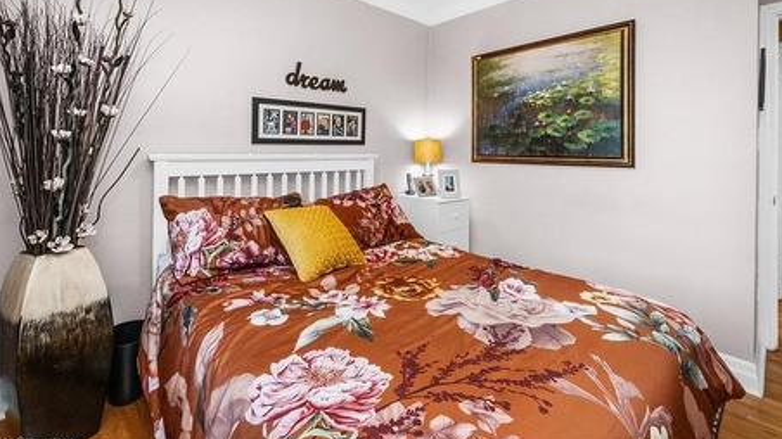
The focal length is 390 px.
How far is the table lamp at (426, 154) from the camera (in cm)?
334.0
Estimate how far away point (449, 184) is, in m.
3.329
